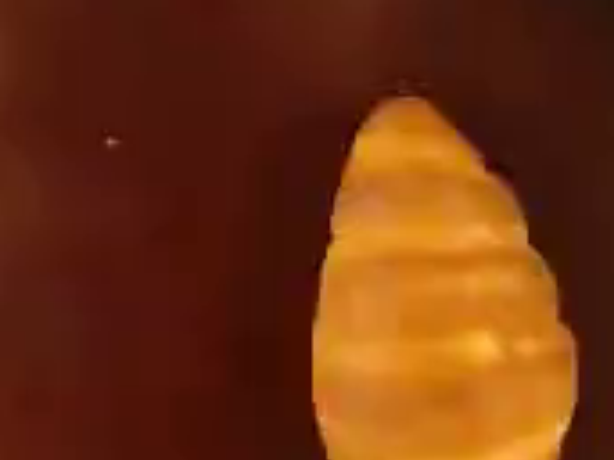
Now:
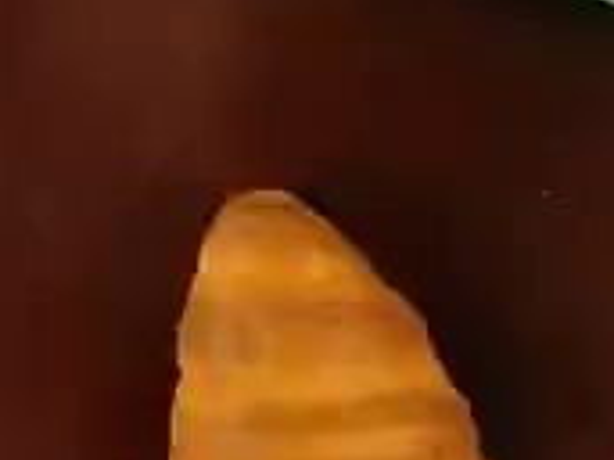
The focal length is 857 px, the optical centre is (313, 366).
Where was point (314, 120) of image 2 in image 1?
[443, 51]
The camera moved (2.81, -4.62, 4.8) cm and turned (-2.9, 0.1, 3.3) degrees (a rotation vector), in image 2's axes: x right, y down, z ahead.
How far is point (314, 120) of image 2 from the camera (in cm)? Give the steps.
Match in image 1: (443, 51)
Lens distortion: small
Without the rotation = (443, 51) rotated by (2.9, -0.1, -3.3) degrees = (424, -6)
Shift in y = -6 - 120 = -126 px
Pixels from centre = -6 - 366 = -372 px
Depth = (focal length · move down - pixels from centre · move ahead) / shift = (857 · (-4.62) - (-372) · 4.8) / (-126) = (-3959.34 - (-1785.6)) / (-126) = -2173.74 / (-126) = 17.3 cm
